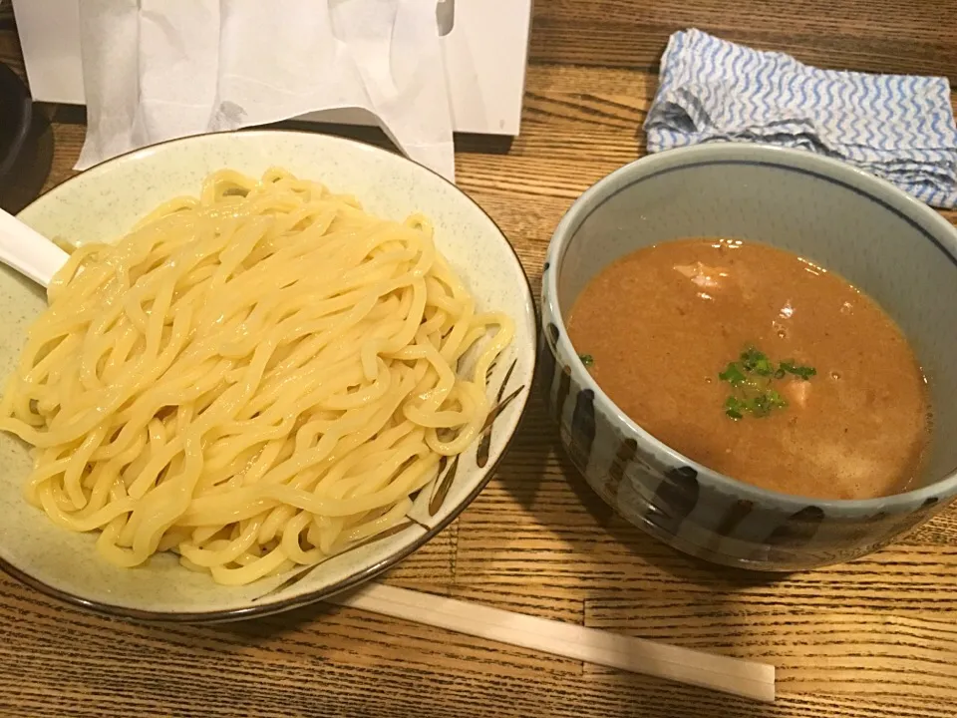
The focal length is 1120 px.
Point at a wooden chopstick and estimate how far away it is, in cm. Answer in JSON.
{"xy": [570, 640], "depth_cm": 41.0}
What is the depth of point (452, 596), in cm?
42.4
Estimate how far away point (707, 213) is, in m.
0.458
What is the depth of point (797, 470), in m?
0.399
